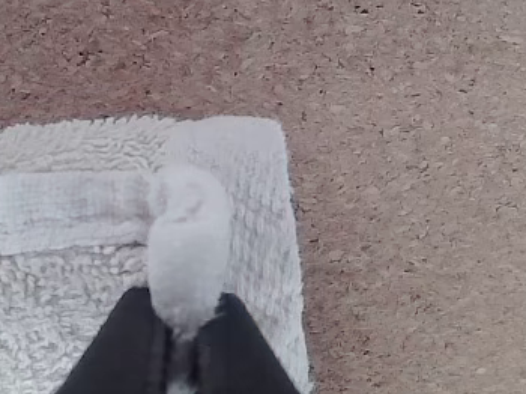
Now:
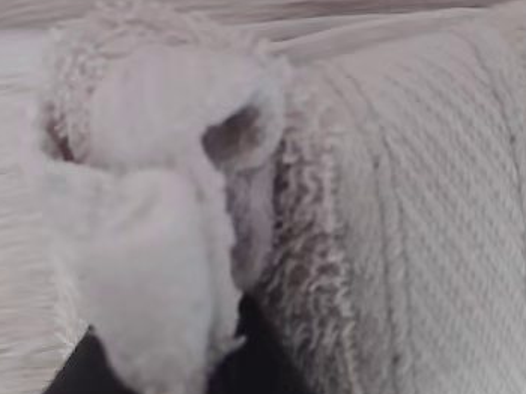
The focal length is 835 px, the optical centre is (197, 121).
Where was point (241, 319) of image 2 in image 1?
on the gripper
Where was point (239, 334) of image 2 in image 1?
on the gripper
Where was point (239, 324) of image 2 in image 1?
on the gripper
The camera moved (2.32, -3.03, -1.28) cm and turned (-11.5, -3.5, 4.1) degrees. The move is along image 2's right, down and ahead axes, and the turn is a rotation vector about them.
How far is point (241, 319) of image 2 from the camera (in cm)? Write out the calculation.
In image 1: it moves with the camera, so can't triangulate
Estimated depth ≈ 8.3 cm
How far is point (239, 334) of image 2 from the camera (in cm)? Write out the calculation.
In image 1: it moves with the camera, so can't triangulate
Estimated depth ≈ 7.8 cm
